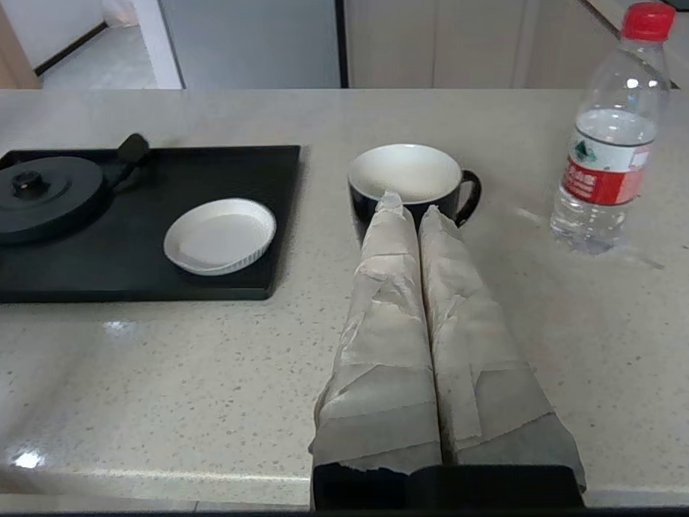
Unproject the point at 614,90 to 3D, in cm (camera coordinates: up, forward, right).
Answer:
(12.6, 35.4, 20.2)

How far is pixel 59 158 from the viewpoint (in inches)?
22.61

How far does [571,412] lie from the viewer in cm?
32.7

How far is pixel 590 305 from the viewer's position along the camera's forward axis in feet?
1.295

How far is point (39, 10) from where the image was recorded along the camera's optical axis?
2782mm

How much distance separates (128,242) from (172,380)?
6.97 inches

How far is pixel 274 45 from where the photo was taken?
1.692 meters

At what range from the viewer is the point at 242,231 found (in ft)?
1.588

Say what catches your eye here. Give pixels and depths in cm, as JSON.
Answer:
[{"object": "cup", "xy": [407, 176], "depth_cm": 44.5}]

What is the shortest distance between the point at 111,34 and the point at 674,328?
3.505m

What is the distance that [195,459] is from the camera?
32.2cm

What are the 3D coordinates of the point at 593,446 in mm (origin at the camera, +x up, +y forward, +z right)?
(-123, 308, 163)

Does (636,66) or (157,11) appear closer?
(636,66)

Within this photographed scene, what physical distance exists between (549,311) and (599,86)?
0.181m

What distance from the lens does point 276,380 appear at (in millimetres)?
363

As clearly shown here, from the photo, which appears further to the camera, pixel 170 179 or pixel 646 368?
pixel 170 179

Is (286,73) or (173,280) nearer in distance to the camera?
(173,280)

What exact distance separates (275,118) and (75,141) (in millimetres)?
251
